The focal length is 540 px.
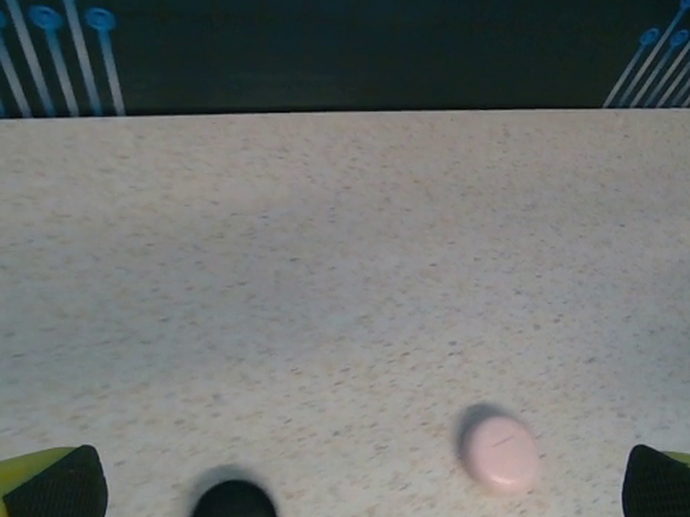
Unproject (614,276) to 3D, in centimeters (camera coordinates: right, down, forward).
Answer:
(23.0, 1.6, 45.6)

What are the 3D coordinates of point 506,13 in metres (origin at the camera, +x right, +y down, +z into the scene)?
(0.143, -0.217, 0.482)

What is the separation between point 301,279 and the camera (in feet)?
1.332

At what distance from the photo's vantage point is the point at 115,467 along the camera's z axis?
0.310 metres

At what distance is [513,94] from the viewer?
0.559 meters

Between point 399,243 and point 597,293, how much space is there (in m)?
0.170

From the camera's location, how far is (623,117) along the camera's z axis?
0.597 metres

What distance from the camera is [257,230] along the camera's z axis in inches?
16.82

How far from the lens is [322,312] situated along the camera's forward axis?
39.2 centimetres

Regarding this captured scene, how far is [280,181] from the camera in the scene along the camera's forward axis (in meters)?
0.461

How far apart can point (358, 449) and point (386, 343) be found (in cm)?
7.9

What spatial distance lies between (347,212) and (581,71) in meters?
0.303

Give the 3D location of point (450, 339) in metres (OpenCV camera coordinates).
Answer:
(0.078, 0.059, 0.395)

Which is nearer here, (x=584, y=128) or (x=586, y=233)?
(x=586, y=233)

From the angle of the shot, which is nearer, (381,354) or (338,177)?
(381,354)

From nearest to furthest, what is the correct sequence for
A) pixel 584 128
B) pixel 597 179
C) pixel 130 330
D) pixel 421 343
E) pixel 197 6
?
1. pixel 130 330
2. pixel 421 343
3. pixel 197 6
4. pixel 597 179
5. pixel 584 128

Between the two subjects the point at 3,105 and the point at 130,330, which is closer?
the point at 130,330

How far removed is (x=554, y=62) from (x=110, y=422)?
1.649 feet

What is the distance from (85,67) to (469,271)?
348 millimetres

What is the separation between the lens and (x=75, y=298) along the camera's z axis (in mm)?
369

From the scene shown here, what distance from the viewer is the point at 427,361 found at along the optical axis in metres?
0.381

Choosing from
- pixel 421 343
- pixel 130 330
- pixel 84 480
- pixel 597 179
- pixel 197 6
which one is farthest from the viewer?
pixel 597 179

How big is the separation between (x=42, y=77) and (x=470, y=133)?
379 millimetres
